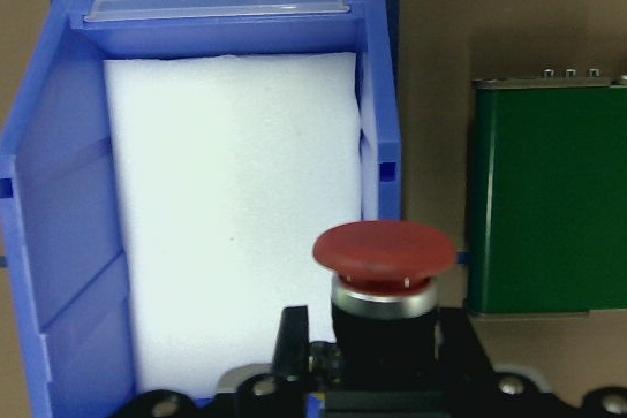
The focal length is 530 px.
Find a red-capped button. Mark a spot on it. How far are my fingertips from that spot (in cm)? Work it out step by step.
Where the fingertips would meet: at (381, 337), depth ≈ 16.0 cm
Red-capped button: at (374, 253), depth ≈ 14.1 cm
Forward = object depth - fingertip depth = 14.1 - 16.0 = -1.9 cm
Right of the fingertips ≈ -0.3 cm
Down from the fingertips ≈ -2.9 cm
Total distance = sqrt(forward^2 + right^2 + down^2) = sqrt((-1.9)^2 + (-0.3)^2 + (-2.9)^2) = 3.5 cm
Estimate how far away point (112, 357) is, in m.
0.37
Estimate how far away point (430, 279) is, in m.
0.14
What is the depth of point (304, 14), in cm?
32.1
